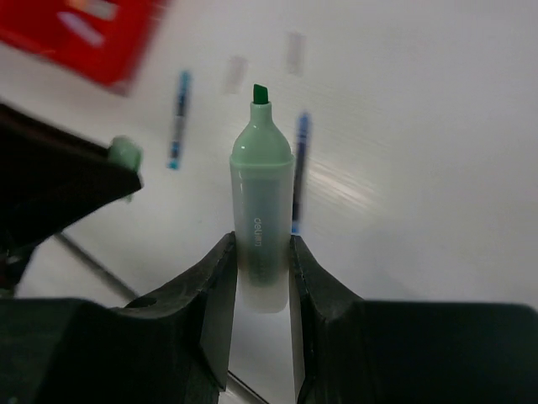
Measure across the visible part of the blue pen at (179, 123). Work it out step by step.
Real span: about 11.5 cm
Edges: (173, 168), (187, 70)
Apparent span = sqrt((187 - 173)^2 + (168 - 70)^2) = 99 px
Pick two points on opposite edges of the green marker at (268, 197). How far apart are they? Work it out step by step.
Real span: about 2.3 cm
Edges: (233, 197), (292, 197)
Apparent span = 292 - 233 = 59 px
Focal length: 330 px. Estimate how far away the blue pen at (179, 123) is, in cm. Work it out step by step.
Depth = focal length * real span / apparent span = 330 * 11.5 / 99 = 38.3 cm
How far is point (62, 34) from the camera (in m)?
0.471
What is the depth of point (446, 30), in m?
0.281
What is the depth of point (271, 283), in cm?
14.4
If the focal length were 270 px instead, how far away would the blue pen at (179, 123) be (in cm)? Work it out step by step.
Depth = focal length * real span / apparent span = 270 * 11.5 / 99 = 31.4 cm
